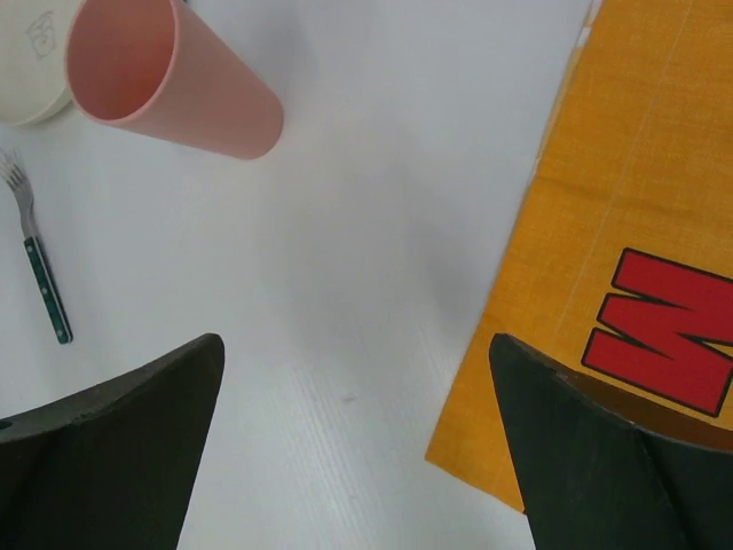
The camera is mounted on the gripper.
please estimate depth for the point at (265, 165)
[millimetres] Roughly 359 millimetres.
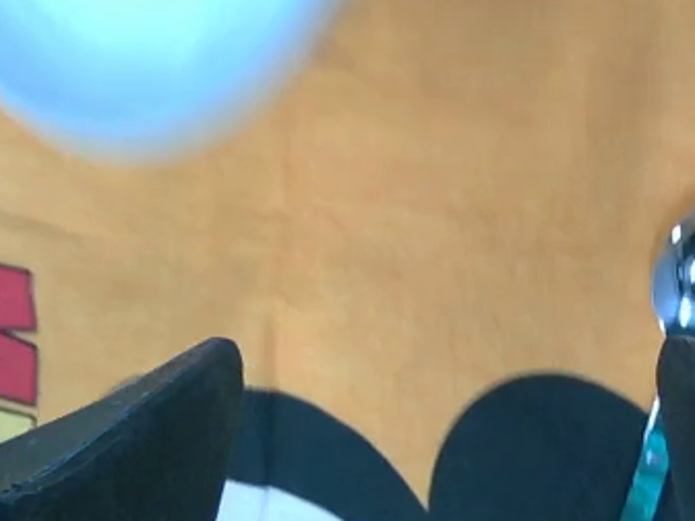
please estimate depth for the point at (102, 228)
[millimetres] Roughly 426 millimetres.
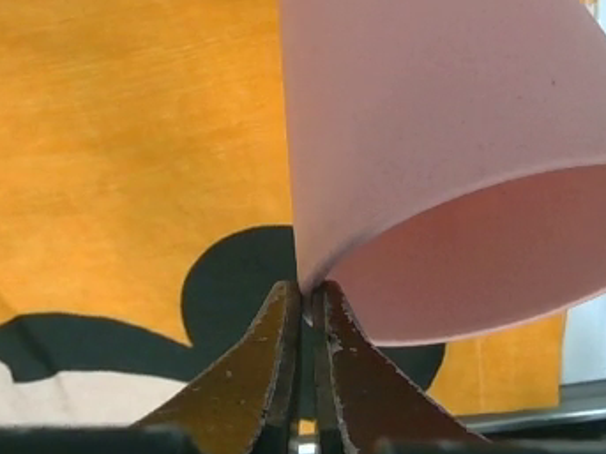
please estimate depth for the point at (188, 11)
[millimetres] Roughly 259 millimetres.
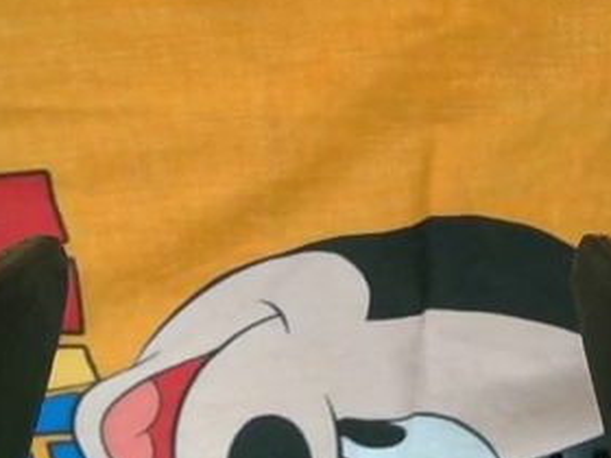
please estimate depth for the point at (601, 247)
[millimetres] Roughly 137 millimetres.
